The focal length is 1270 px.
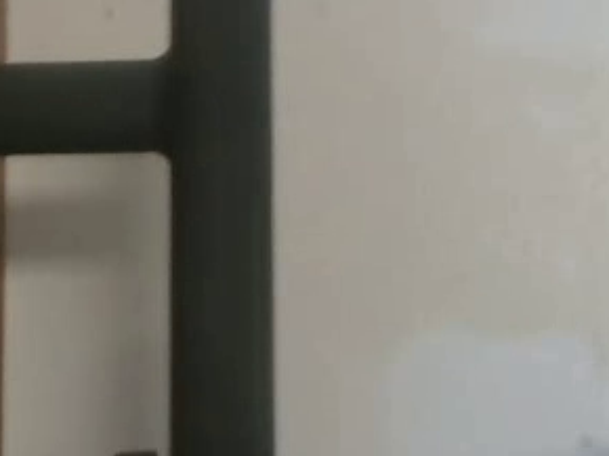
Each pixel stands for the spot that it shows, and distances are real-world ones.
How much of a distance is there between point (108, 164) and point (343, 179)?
0.047 m

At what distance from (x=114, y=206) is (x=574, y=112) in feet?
0.298

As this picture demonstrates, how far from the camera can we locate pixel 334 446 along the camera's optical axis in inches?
9.50

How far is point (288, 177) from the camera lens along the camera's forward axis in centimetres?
24.9

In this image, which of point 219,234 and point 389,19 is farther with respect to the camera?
point 389,19

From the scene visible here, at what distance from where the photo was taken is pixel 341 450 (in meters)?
0.241

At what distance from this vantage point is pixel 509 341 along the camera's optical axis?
24.3 cm

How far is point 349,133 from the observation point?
250 millimetres

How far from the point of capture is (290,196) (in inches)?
9.78

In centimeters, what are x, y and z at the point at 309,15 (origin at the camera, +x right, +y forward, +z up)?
(0.1, 25.3, 4.2)

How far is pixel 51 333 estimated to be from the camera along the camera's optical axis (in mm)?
249

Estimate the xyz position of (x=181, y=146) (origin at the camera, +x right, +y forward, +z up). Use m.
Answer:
(-0.018, 0.182, 0.012)

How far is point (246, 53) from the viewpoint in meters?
0.183

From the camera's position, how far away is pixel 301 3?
25.4cm

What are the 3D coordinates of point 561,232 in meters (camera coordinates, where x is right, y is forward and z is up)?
(0.048, 0.245, -0.001)

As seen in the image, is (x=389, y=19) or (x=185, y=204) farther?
(x=389, y=19)

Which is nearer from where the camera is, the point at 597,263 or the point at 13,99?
the point at 13,99

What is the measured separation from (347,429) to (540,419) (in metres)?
0.036

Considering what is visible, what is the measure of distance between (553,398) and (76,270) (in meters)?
0.095
